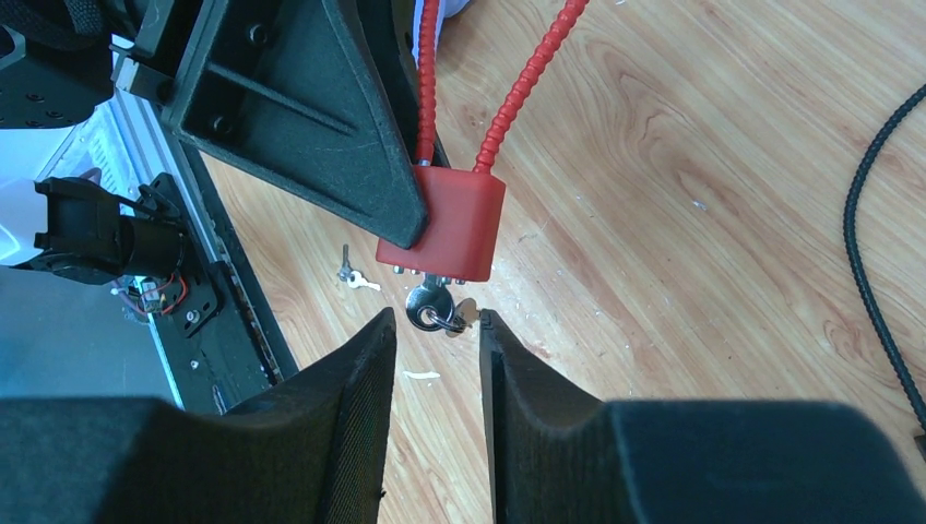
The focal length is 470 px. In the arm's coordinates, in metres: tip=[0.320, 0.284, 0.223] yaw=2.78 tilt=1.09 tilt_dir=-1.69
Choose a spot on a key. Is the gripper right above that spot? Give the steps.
Key: at (355, 281)
Where the gripper would land: (439, 320)
Gap right in the picture ≈ -0.192 m
Gap up in the picture ≈ 0.045 m
Picture right, in the arm's axes = (cos(yaw), sin(yaw)) = (cos(2.78), sin(2.78)) = (-0.935, 0.354)
Picture up, in the arm's axes = (-sin(yaw), cos(yaw)) = (-0.354, -0.935)
Move = gap right × picture right + gap up × picture up = -0.192 × (-0.935, 0.354) + 0.045 × (-0.354, -0.935) = (0.164, -0.110) m
Goal = tip + move = (0.320, 0.284) + (0.164, -0.110) = (0.484, 0.174) m
Length of the move = √(0.164² + (-0.110)²) = 0.197 m
Lined up (within 0.02 m)? 0.197 ≥ 0.02, so no
